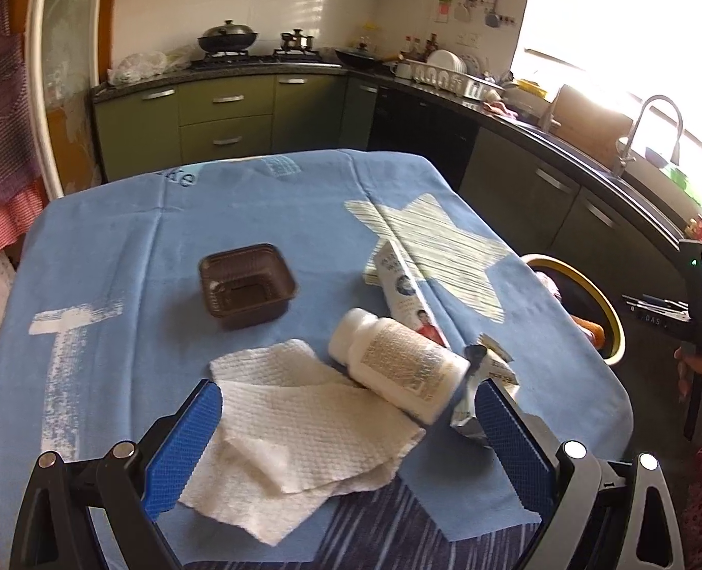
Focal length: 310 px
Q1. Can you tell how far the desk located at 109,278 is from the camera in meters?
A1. 0.236 m

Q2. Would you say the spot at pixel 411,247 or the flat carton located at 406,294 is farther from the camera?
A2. the spot at pixel 411,247

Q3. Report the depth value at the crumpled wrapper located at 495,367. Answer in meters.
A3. 0.192 m

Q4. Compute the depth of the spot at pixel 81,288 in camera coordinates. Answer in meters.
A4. 0.220 m

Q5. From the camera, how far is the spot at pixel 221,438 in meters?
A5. 0.157 m

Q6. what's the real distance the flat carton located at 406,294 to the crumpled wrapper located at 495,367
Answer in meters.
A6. 0.091 m

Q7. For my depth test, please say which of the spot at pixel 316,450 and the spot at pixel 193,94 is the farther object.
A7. the spot at pixel 193,94

